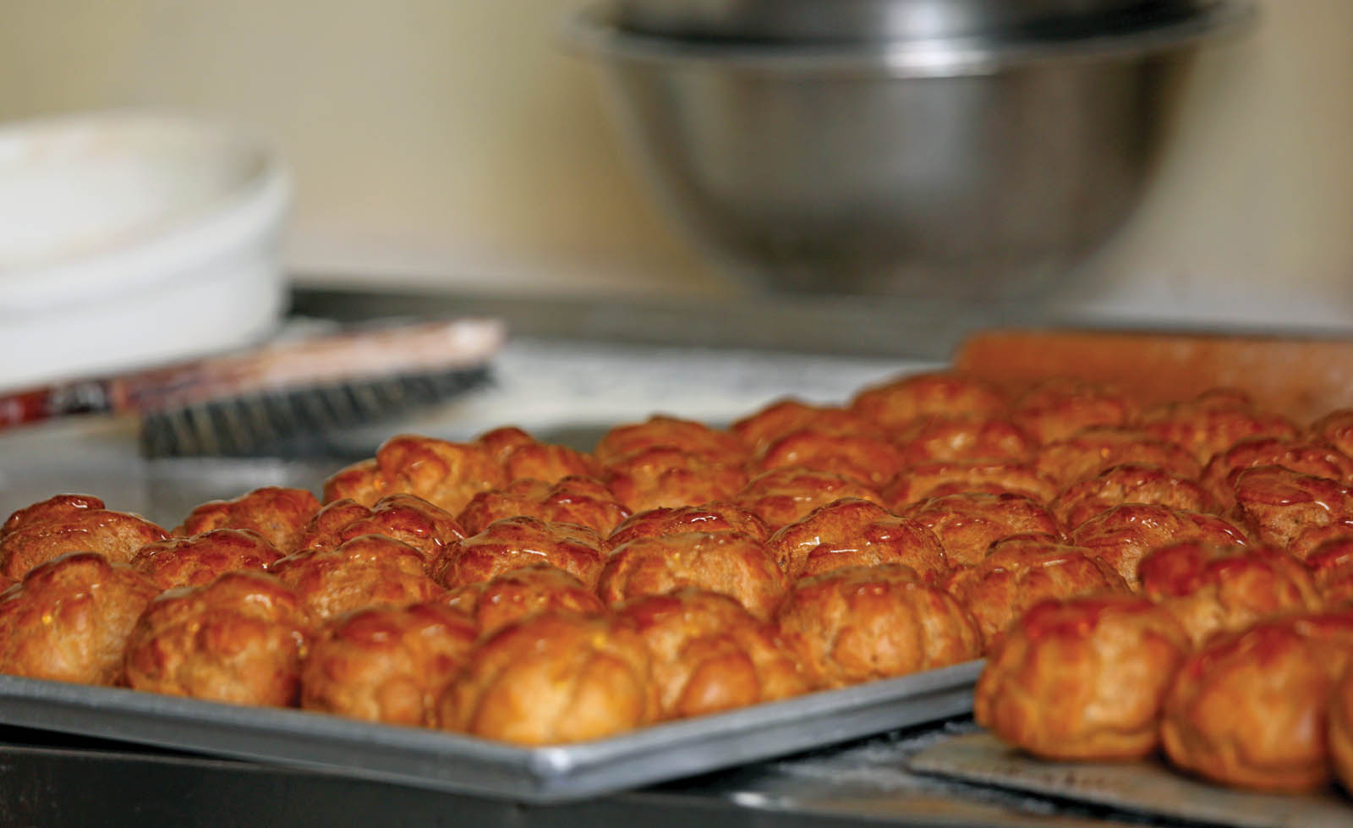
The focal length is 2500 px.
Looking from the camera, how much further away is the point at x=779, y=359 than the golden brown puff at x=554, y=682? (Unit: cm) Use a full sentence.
Relative to the golden brown puff at x=554, y=682, the point at x=779, y=359 is further back by 55.0 cm.

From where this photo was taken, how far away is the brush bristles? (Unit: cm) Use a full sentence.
The depth of the brush bristles is 103.1 cm.

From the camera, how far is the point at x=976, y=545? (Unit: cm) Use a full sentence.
The point at x=976, y=545 sits 66.2 cm from the camera.

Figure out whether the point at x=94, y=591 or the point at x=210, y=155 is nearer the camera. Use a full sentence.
Of the point at x=210, y=155 and the point at x=94, y=591, the camera is closer to the point at x=94, y=591.

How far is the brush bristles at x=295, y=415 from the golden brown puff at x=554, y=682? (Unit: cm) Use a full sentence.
The estimated distance from the golden brown puff at x=554, y=682 to the brush bristles at x=295, y=415 is 47.6 cm.

